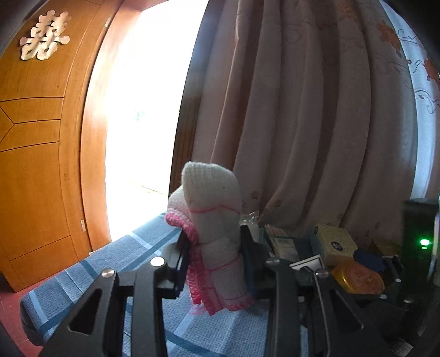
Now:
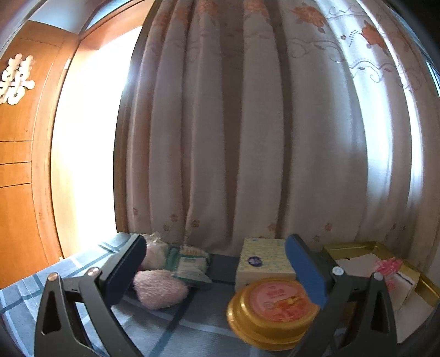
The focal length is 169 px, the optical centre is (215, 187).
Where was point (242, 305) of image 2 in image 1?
[345, 281]
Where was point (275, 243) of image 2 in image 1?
[343, 231]
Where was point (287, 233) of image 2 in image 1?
[349, 224]
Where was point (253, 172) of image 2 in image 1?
[339, 165]
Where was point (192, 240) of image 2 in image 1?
[268, 219]
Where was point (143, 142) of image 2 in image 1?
[236, 111]
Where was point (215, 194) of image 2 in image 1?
[304, 178]
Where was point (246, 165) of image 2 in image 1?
[335, 158]
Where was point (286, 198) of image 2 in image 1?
[355, 194]
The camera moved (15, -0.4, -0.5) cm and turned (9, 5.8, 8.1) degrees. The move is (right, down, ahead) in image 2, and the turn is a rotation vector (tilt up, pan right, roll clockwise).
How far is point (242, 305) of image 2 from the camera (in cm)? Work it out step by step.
Match in image 1: (345, 281)
Lens distortion: too large to triangulate
Estimated depth ≈ 15.1 cm
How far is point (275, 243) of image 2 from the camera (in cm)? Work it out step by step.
Match in image 1: (343, 231)
Lens distortion: too large to triangulate
Estimated depth ≈ 30.7 cm
